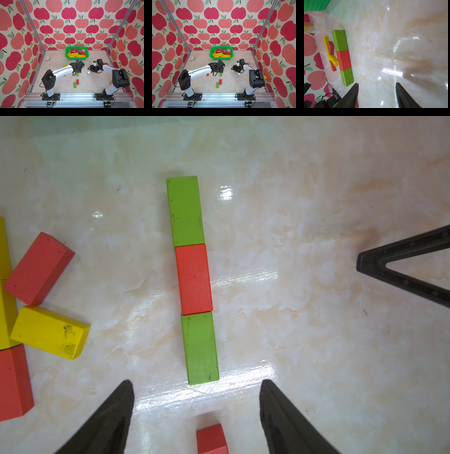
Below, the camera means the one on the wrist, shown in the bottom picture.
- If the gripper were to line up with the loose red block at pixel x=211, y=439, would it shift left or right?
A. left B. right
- B.
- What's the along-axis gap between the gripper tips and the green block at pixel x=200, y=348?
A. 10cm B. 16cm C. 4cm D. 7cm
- D.
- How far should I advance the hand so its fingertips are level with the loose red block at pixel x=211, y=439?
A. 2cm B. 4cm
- B.
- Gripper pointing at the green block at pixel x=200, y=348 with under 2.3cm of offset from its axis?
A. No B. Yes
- A.
